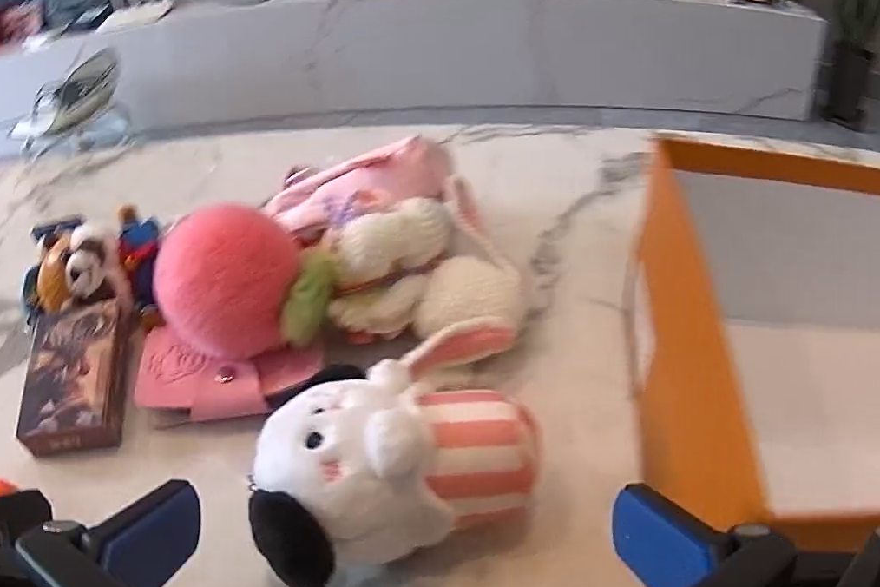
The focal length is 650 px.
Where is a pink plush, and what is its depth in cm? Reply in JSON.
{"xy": [226, 263], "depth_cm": 29.8}
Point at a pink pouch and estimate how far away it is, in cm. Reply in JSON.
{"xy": [410, 169], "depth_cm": 36.1}
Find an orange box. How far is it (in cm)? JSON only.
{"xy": [857, 349], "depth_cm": 33.2}
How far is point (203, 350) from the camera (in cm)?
31.9
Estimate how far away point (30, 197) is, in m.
0.550
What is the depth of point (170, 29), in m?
1.411
